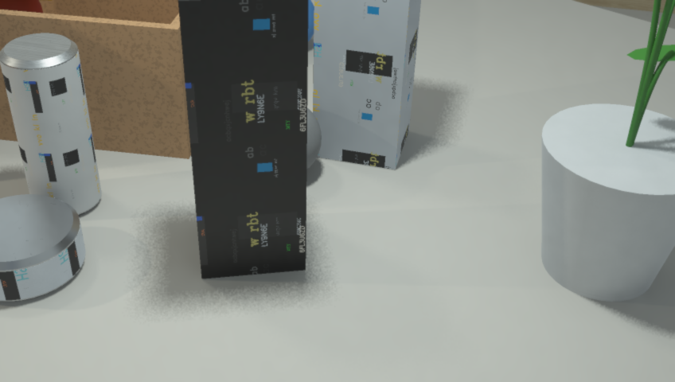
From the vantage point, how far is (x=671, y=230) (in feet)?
1.740

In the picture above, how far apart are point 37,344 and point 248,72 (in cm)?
22.1

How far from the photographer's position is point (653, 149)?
545mm

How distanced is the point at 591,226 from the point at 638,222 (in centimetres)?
2.9

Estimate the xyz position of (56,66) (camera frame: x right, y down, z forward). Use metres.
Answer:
(-0.192, -0.085, 0.562)

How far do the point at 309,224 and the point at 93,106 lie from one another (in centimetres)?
21.4

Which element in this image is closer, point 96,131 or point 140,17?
point 96,131

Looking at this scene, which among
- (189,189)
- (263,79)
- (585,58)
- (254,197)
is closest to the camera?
(263,79)

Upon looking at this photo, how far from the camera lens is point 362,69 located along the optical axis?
0.657 meters

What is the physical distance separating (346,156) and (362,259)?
0.131 metres

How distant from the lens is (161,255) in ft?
1.969

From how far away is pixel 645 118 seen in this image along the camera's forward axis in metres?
0.578

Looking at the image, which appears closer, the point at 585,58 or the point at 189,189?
the point at 189,189

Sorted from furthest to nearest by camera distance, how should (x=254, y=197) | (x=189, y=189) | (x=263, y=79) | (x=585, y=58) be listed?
(x=585, y=58), (x=189, y=189), (x=254, y=197), (x=263, y=79)

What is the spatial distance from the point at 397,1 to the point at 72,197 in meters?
0.287

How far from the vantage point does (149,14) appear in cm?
91.4

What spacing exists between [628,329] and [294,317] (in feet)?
0.737

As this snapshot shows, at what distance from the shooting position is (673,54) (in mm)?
532

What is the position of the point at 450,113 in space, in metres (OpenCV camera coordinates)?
(0.109, -0.075, 0.788)

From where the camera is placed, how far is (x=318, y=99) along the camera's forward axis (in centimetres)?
68.3

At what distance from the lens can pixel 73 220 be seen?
1.885 feet

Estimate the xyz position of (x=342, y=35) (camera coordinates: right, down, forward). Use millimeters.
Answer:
(4, -122, 645)

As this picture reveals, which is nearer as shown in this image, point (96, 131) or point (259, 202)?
point (259, 202)
